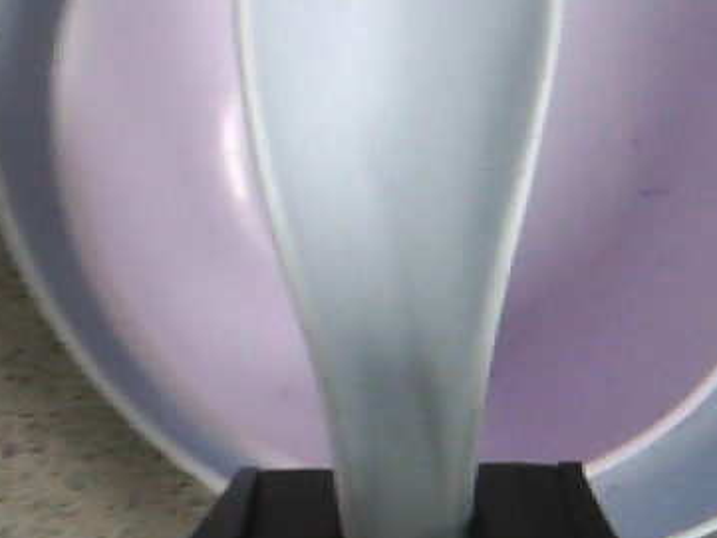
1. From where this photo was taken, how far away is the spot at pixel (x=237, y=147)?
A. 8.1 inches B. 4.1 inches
A.
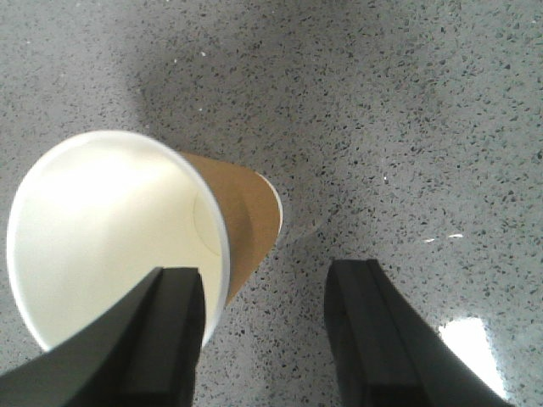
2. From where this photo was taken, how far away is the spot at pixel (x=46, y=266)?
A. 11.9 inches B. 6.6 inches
B.
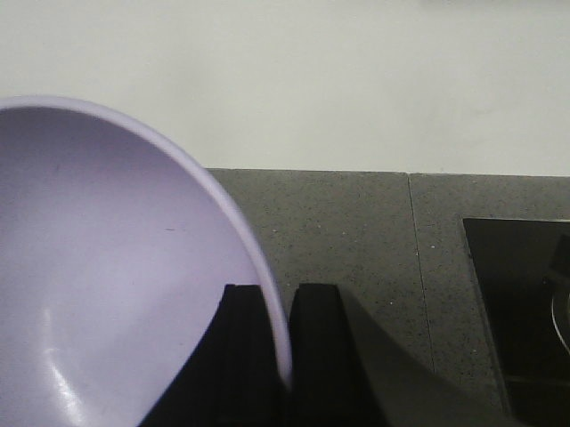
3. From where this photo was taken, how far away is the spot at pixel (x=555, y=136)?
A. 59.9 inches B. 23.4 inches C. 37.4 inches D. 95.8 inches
B.
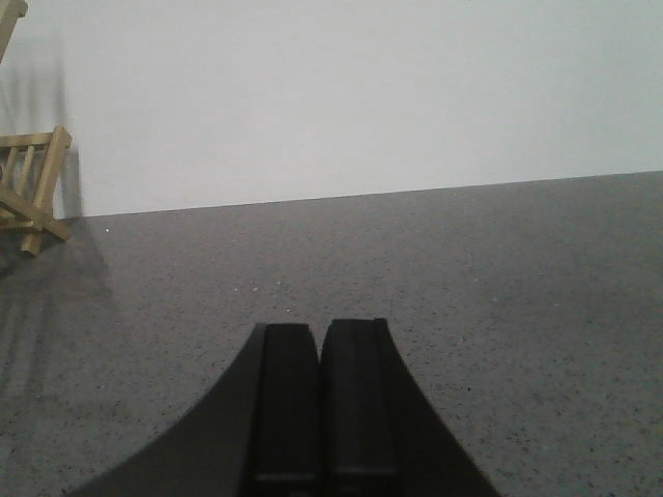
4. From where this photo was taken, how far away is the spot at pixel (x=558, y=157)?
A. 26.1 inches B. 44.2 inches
A.
